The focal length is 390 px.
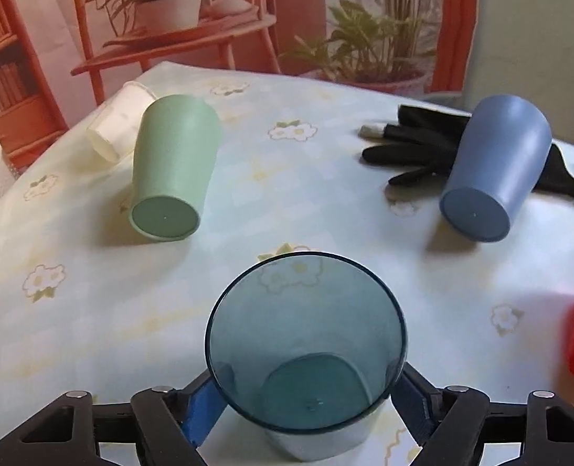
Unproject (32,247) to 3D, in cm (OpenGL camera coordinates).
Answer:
(-22.8, -0.6, -29.6)

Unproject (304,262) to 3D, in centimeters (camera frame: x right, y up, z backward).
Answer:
(0.6, -1.0, -13.4)

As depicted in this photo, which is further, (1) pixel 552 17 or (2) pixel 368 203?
(1) pixel 552 17

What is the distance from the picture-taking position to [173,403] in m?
0.09

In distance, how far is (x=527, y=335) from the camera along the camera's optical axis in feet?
0.65

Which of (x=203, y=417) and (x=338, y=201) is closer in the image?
(x=203, y=417)

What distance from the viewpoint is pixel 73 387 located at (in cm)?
20.6

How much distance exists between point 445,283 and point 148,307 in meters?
0.19

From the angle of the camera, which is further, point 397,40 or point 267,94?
point 397,40

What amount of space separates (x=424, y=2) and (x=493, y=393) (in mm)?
852

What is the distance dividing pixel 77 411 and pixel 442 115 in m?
0.35

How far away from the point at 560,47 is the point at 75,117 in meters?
1.33

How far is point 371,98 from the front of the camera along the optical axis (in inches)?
15.37

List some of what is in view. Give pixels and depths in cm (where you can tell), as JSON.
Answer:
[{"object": "white cup", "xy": [118, 127], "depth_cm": 32.9}, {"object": "clear teal cup", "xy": [307, 347]}, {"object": "green cup", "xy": [173, 169], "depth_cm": 25.3}, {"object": "blue cup", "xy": [496, 169], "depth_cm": 22.2}]

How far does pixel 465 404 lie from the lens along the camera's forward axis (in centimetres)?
7.9

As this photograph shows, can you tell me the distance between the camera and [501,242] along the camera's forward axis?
24.5 cm

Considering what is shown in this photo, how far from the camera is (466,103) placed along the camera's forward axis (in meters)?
1.14

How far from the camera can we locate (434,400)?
3.53 inches
